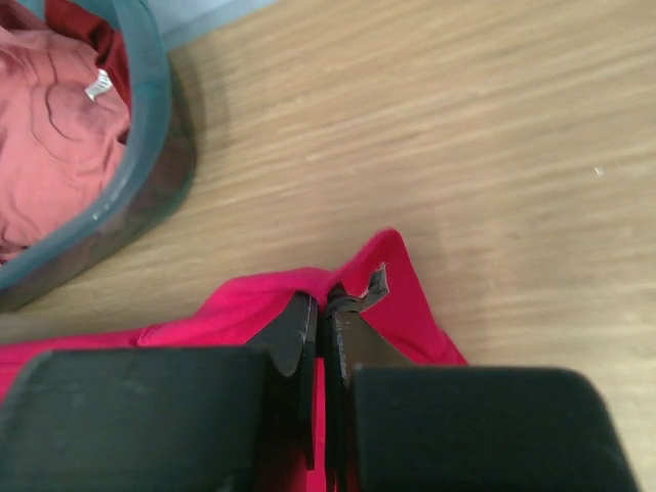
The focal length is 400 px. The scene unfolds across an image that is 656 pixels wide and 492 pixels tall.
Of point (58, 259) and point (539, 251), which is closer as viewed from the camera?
point (539, 251)

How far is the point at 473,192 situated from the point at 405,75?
0.100 meters

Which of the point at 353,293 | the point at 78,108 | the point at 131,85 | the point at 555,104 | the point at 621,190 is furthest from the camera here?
the point at 78,108

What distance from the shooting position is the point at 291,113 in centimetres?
31.7

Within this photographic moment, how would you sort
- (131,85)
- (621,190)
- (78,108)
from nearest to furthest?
(621,190), (131,85), (78,108)

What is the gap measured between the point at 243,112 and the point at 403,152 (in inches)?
5.73

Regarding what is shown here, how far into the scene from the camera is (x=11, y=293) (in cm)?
34.0

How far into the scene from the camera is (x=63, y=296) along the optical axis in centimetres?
38.2

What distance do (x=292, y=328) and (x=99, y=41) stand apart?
392 mm

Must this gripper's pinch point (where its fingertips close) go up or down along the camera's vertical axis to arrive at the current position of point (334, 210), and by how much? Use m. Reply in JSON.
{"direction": "up", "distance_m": 0.043}

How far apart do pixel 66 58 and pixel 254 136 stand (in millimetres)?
203

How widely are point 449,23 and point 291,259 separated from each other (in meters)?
0.201

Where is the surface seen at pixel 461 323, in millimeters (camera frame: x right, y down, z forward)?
(79, 47, 240)

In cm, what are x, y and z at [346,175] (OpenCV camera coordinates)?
(1.2, -5.0, 28.8)

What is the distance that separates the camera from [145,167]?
264 mm

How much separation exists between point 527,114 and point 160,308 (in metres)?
0.308

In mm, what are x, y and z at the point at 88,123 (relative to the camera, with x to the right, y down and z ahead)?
(-203, -103, 336)

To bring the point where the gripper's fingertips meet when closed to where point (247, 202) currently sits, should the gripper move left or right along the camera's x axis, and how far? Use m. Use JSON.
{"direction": "left", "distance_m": 0.062}

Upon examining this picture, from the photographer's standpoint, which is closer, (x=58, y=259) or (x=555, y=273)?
(x=555, y=273)

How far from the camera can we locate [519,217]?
23.9cm

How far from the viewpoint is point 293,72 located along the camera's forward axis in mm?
324

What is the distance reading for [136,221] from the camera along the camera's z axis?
0.321m

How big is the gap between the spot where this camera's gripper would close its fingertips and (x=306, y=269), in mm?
37

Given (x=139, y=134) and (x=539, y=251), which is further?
(x=139, y=134)

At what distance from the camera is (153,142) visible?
26.5 centimetres

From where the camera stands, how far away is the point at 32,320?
39.4 centimetres

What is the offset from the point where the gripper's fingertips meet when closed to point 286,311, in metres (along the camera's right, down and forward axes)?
(-0.009, 0.001, -0.035)
